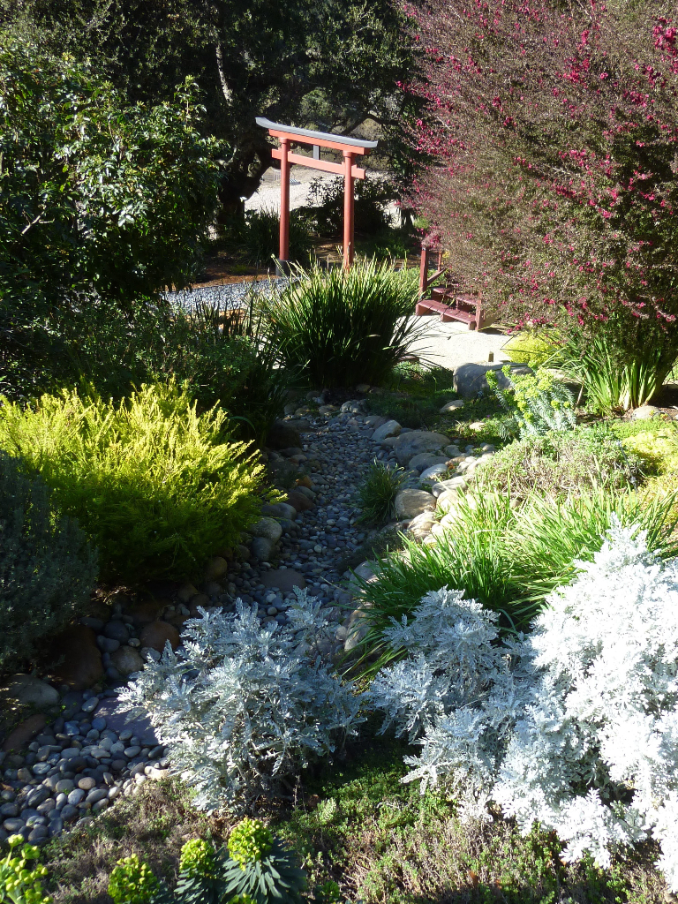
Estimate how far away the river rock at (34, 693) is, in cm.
287.0
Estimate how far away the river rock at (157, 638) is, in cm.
328.0
